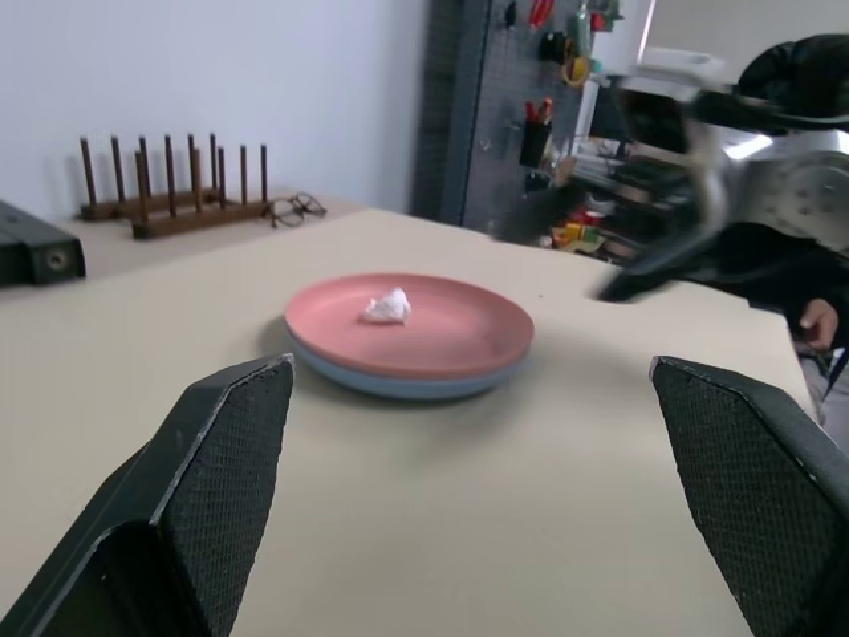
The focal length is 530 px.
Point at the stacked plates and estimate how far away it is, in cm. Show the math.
Pixel: (406, 345)
Edge pixels: (289, 332), (531, 342)
Apparent size = √((531 − 289)² + (342 − 332)²) = 242 px
Real size ≈ 17.8 cm
Depth = focal length × real size ÷ apparent size = 530 × 17.8 ÷ 242 = 39.0 cm
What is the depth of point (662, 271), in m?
0.289
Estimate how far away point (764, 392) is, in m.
0.077
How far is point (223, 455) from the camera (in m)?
0.072
